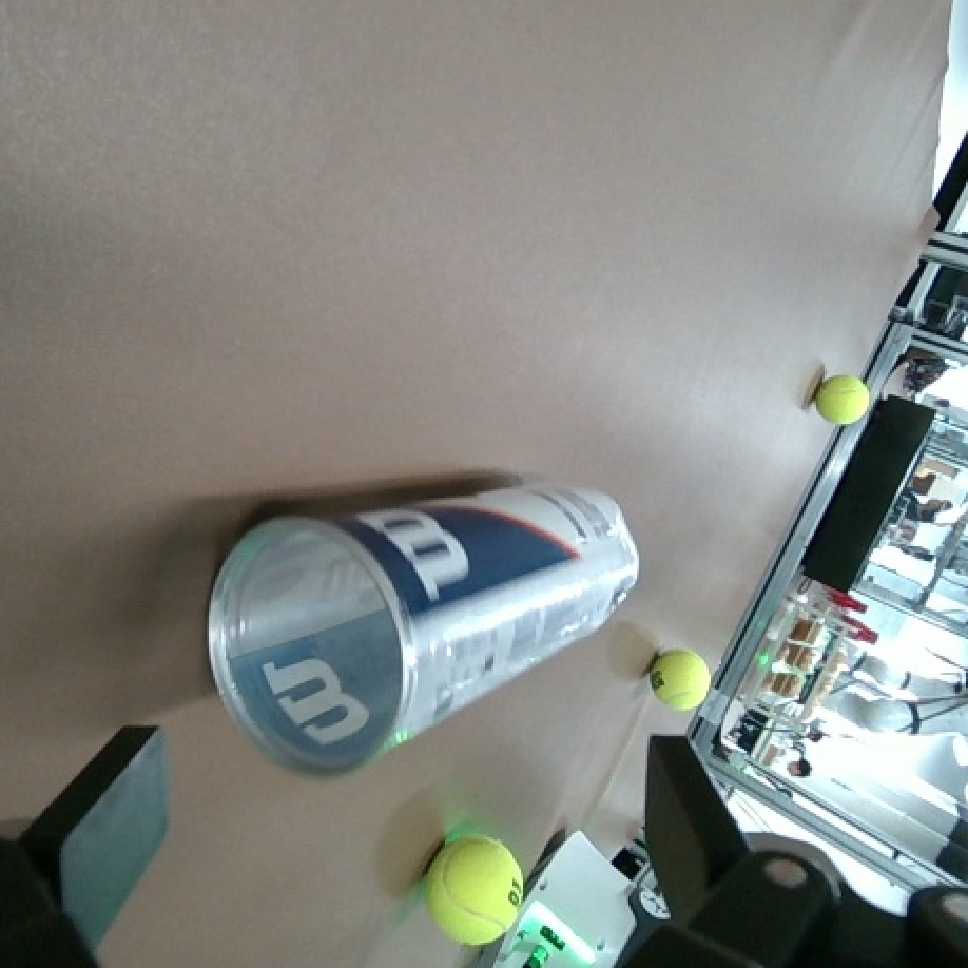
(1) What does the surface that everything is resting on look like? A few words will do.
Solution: A plain, smooth, brownish-beige surface
(2) At what distance from the camera does the can seen at (x=412, y=621) appear?
Solution: Roughly 238 mm.
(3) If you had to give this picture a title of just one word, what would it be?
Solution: Tennis
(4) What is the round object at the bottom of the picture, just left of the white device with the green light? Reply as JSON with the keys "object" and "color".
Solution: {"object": "tennis ball", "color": "yellow"}
